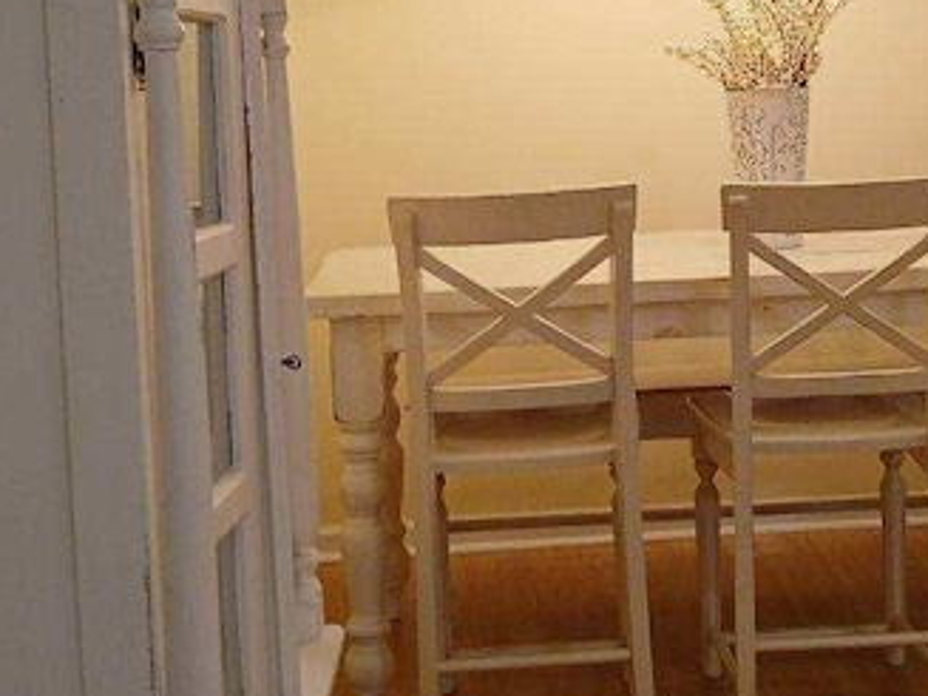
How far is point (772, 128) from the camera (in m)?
3.20
